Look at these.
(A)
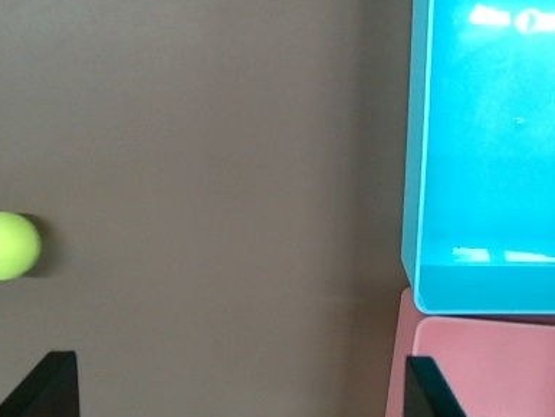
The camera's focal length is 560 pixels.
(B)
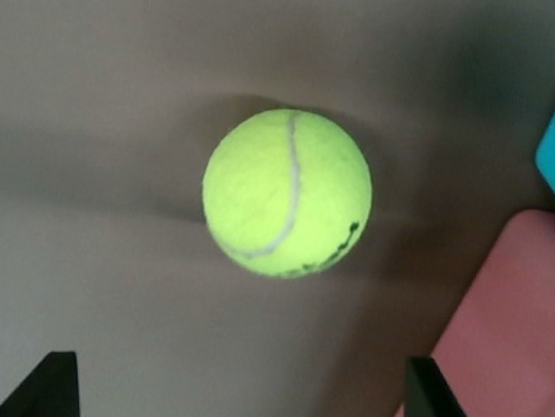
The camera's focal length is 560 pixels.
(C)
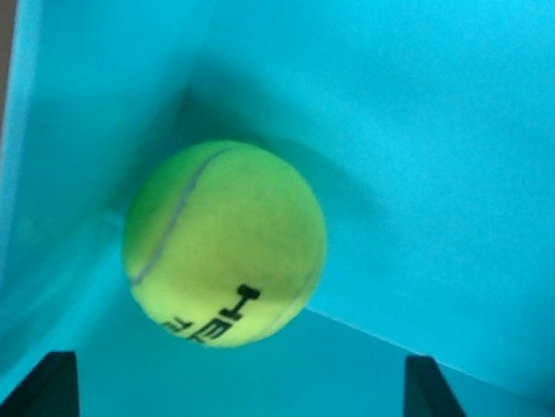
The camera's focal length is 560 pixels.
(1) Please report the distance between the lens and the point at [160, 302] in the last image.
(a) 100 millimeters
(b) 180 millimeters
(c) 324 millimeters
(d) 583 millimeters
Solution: b
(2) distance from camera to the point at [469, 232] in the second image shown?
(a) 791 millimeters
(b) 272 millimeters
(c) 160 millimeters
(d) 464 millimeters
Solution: b
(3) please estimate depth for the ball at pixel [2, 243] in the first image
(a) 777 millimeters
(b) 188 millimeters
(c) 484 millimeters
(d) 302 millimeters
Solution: c
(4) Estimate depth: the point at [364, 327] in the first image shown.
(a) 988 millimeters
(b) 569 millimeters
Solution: b
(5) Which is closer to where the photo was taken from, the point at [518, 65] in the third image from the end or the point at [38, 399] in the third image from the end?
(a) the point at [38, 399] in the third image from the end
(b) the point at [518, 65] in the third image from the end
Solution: a
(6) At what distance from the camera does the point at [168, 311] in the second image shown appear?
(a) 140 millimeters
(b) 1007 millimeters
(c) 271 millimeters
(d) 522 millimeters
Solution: c
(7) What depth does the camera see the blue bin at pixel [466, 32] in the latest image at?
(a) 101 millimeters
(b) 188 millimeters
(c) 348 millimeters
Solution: b
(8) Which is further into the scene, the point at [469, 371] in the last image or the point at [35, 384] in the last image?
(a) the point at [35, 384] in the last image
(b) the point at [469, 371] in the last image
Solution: b
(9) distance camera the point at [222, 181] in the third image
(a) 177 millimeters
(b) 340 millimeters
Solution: a
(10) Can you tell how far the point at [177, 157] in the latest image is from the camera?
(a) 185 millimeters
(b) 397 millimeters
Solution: a
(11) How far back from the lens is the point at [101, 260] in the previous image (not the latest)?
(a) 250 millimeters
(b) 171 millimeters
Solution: a
